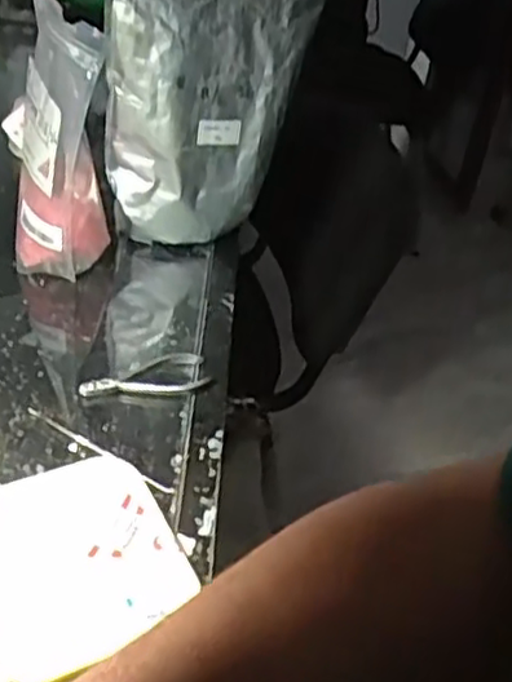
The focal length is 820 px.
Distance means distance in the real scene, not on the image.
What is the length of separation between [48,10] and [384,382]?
1189mm

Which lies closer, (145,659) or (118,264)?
(145,659)

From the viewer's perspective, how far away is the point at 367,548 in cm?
28.6

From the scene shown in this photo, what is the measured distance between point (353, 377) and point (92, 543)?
115.9cm

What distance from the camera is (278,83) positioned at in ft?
3.085

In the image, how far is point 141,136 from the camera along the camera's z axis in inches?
35.97

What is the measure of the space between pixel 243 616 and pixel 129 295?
793 mm

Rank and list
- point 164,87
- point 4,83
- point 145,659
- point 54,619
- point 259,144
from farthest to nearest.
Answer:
point 4,83
point 259,144
point 164,87
point 54,619
point 145,659

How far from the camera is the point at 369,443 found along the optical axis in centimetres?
175.9

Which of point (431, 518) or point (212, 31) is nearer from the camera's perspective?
point (431, 518)

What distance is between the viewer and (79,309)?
89.6 centimetres

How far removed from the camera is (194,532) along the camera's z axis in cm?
66.5

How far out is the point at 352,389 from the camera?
1746mm

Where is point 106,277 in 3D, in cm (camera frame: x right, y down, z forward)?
(-17.6, -7.5, 96.7)

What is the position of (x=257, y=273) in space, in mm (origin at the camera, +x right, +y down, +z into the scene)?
(4, -137, 1664)

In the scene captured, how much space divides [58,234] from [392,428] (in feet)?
3.548

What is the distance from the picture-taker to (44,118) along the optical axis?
32.18 inches

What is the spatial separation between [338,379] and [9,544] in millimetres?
1152

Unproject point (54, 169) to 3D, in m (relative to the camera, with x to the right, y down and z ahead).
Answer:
(-0.201, -0.171, 0.819)

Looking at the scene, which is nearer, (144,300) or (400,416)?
(144,300)

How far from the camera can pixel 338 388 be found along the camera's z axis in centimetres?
172.3

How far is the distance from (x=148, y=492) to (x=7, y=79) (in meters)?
1.236

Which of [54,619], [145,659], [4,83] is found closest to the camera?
[145,659]
